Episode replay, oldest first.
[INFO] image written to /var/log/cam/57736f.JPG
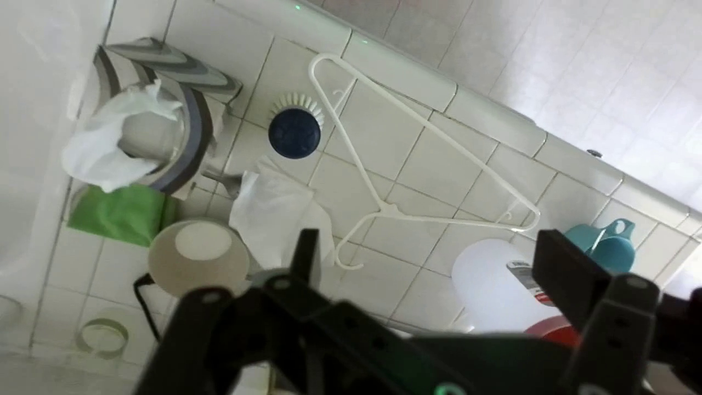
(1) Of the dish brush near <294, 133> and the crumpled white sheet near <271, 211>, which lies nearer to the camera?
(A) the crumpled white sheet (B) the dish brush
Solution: B
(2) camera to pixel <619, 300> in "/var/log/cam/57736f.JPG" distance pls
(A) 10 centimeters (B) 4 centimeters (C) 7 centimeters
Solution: A
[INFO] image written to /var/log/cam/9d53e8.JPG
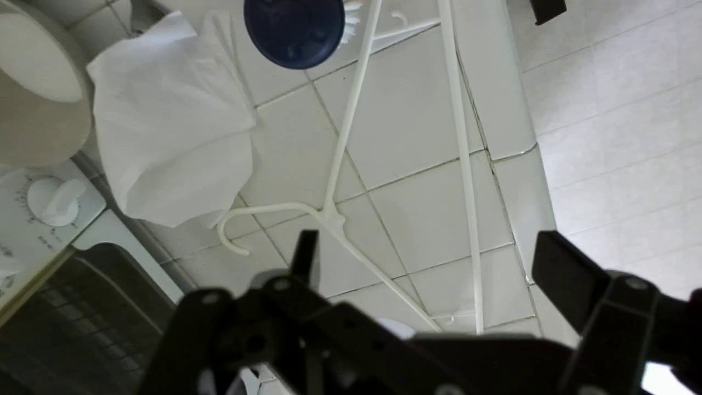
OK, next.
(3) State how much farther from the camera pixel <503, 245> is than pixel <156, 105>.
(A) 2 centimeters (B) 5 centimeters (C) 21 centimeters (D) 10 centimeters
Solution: D
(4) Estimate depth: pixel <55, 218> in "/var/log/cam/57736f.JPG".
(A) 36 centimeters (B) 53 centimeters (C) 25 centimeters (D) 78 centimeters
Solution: B
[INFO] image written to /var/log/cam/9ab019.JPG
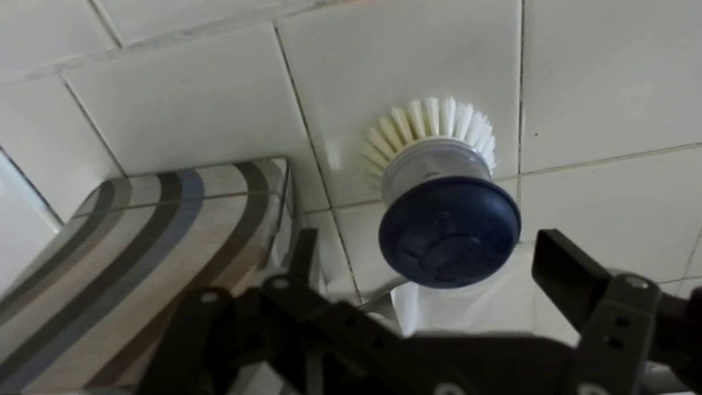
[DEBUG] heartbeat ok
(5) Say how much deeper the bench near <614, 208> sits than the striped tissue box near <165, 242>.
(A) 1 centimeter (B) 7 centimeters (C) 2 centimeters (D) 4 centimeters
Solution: B
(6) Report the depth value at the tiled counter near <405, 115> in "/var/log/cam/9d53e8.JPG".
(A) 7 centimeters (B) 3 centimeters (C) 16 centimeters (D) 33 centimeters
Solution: D
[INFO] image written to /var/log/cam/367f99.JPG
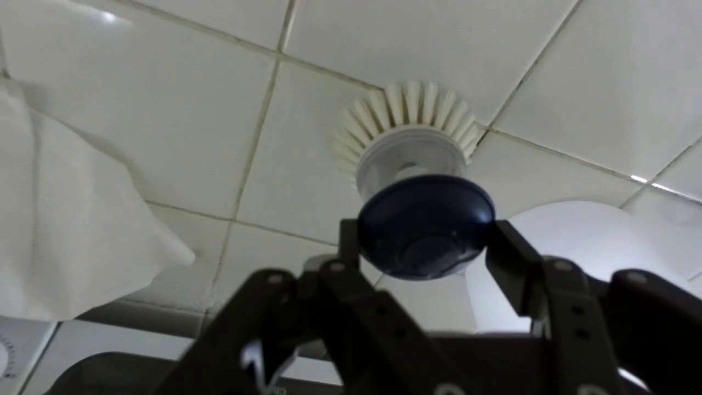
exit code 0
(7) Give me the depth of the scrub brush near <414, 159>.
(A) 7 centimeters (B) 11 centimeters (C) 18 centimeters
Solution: C
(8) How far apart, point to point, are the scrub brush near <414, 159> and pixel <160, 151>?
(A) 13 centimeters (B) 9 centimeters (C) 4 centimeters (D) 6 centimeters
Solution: A
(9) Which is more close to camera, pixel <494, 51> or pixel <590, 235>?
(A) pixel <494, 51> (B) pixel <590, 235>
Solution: A
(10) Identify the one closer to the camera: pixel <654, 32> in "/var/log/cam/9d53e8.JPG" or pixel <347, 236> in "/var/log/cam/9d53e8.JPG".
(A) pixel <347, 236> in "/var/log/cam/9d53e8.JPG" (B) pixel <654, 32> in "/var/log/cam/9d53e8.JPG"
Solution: A
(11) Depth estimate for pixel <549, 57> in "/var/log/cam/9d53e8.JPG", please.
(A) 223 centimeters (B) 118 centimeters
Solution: B
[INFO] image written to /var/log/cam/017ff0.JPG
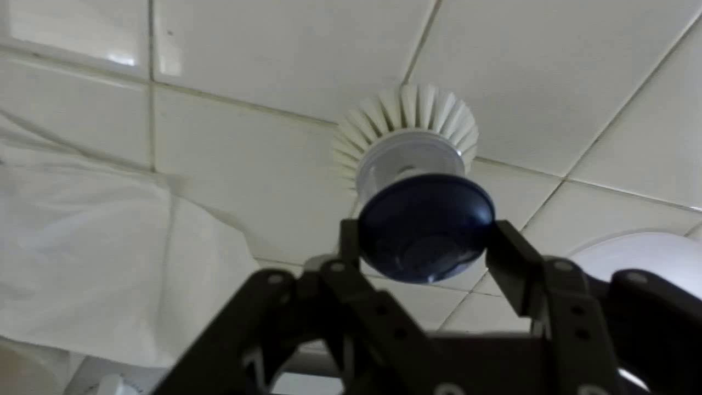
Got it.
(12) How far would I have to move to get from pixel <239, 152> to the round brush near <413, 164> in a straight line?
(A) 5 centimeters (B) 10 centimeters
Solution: B
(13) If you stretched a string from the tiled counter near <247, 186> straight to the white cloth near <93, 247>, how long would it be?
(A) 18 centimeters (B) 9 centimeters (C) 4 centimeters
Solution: B
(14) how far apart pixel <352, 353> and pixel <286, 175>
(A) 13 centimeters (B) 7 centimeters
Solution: A
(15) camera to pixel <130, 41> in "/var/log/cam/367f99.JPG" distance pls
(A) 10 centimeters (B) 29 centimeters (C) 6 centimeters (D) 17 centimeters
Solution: D
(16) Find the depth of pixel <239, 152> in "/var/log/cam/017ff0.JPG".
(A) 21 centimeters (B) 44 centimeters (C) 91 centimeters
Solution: A
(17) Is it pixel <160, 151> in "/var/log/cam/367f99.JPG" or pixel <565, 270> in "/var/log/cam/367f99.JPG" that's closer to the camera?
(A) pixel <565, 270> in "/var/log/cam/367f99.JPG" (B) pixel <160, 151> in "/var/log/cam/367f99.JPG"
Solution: A
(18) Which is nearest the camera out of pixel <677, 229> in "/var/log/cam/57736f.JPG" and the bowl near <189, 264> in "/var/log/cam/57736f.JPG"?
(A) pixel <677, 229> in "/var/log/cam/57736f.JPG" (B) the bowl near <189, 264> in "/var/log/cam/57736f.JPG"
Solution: B
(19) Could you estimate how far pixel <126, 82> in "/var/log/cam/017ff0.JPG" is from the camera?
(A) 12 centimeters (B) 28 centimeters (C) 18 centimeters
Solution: C
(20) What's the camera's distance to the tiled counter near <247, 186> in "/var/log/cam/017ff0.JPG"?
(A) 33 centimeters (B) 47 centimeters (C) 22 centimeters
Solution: C
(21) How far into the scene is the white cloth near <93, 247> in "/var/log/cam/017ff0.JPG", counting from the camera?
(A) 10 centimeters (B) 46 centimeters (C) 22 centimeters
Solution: C
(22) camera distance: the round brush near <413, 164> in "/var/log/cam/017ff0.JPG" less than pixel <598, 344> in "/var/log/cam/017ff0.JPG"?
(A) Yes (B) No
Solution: B
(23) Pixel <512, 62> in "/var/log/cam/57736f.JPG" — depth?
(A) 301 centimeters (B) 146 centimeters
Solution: B
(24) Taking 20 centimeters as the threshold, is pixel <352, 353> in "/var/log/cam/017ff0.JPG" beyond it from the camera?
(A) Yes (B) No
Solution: B
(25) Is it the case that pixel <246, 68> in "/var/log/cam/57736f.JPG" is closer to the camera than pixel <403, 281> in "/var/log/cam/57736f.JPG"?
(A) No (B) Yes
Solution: B
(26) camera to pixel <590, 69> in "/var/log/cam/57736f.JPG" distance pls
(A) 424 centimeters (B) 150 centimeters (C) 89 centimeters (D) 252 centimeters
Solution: B
